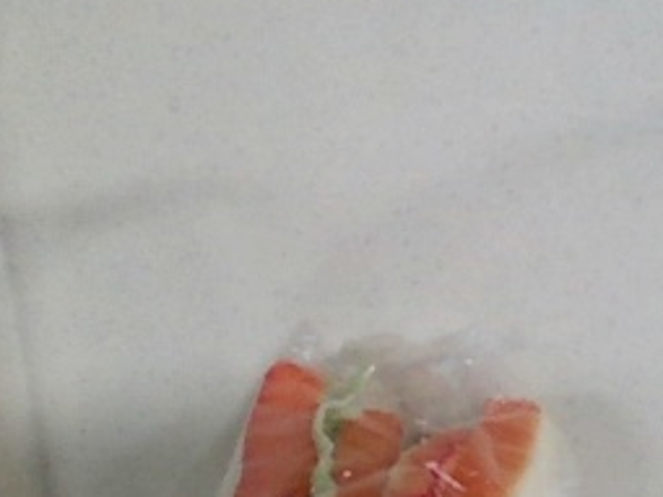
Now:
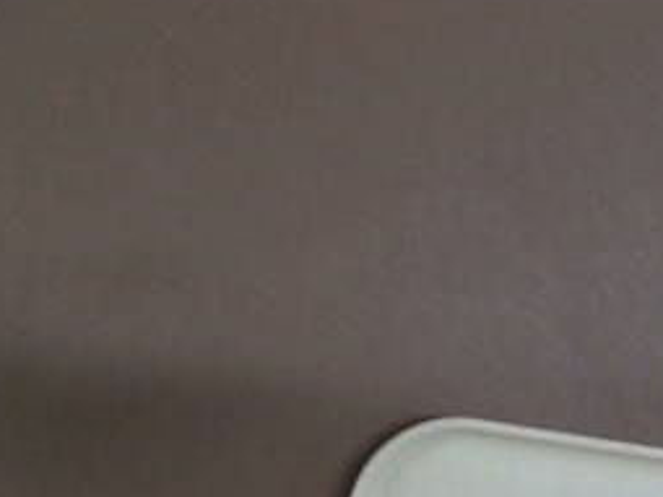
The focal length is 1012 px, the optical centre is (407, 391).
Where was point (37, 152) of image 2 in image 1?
out of view
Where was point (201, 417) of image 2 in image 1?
out of view
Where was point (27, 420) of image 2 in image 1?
out of view
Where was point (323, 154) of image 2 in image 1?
out of view
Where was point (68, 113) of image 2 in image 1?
out of view
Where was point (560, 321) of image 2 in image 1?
out of view
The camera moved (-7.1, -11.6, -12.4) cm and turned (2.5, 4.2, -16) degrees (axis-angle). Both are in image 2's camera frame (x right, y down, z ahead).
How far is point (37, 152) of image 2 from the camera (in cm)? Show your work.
Same point in image 1: out of view, so can't triangulate
Estimated depth ≈ 31.1 cm
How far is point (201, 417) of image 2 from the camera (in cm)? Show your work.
Same point in image 1: out of view, so can't triangulate
Estimated depth ≈ 31.7 cm
